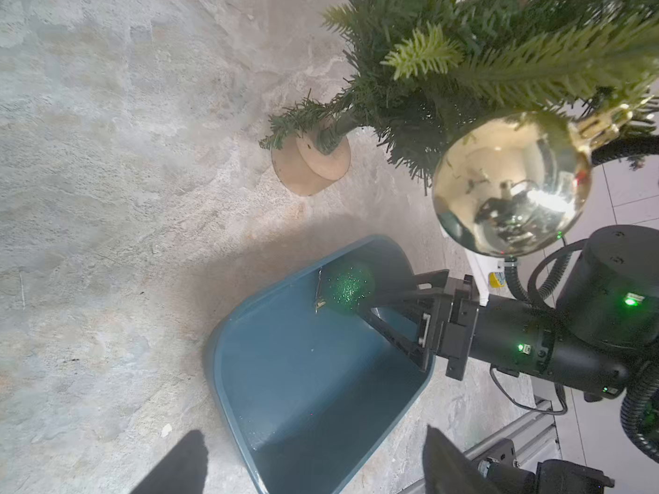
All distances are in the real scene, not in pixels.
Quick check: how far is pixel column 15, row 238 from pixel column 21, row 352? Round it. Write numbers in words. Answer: Seven centimetres
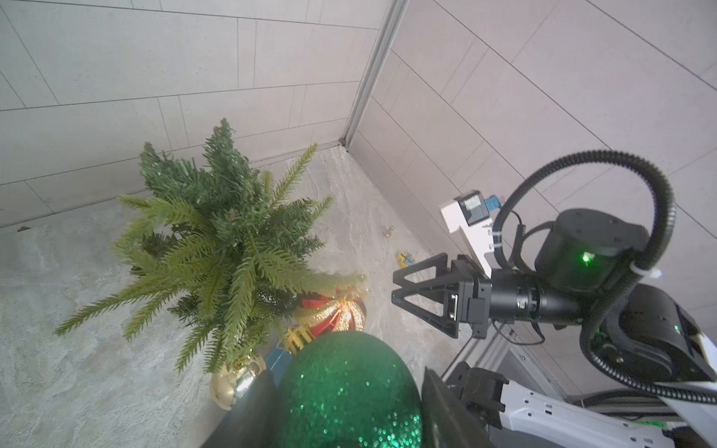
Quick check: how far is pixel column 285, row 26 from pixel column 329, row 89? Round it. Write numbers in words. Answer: Twenty-one centimetres
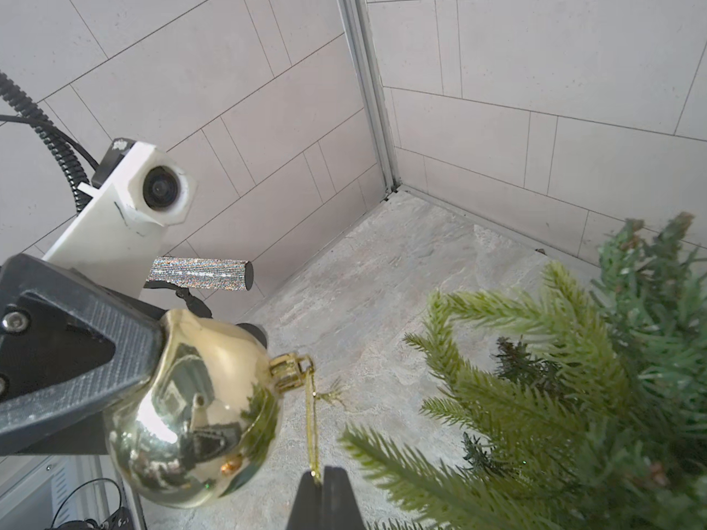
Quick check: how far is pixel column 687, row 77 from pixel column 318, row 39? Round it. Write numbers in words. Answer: Fifty centimetres
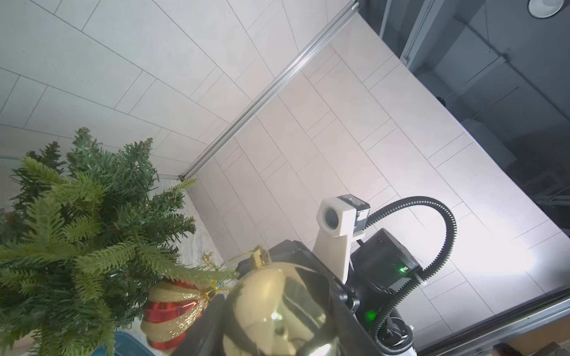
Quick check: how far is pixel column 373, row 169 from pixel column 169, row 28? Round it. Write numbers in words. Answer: Seventy-two centimetres
